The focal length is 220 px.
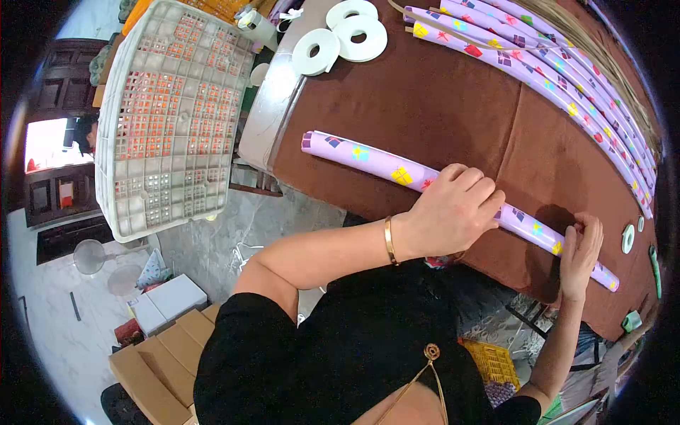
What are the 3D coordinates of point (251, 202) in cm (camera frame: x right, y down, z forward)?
(-55.0, -5.9, 127.9)

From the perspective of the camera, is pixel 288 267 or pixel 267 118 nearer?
pixel 288 267

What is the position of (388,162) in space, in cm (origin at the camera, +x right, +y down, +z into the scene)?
(5.7, -5.7, 24.6)

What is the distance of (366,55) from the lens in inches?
9.62

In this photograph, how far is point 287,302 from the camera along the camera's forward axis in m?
0.250

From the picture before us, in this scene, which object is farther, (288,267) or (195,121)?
(195,121)

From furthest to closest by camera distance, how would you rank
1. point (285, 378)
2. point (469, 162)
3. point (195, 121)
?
point (195, 121), point (285, 378), point (469, 162)

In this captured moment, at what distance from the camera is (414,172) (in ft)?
0.782

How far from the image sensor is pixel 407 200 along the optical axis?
27.2 cm

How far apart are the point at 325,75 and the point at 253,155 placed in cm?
17.3

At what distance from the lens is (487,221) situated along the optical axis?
0.193 m

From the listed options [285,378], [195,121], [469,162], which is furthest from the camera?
[195,121]

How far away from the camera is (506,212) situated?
0.208 m

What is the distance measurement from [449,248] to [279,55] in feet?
1.263

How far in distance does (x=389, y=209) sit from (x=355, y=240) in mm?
66

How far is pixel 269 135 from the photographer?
0.316 m

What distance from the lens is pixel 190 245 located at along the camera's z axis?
1.675 metres

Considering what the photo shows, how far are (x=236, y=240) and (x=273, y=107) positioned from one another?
1305mm

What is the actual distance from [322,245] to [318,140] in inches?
5.27

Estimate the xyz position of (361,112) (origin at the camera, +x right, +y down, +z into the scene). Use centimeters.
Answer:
(3.0, -13.3, 27.0)

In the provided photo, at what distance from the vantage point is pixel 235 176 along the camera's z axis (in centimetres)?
127.9

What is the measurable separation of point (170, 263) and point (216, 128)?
2.175 meters

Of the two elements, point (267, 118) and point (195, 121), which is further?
point (195, 121)
